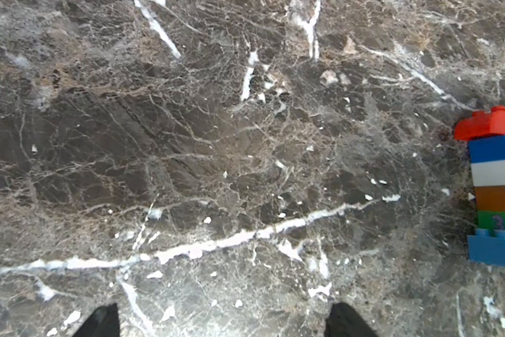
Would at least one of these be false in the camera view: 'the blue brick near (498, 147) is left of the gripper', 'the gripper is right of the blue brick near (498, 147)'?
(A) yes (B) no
A
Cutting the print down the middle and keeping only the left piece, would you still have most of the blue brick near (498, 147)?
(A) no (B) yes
A
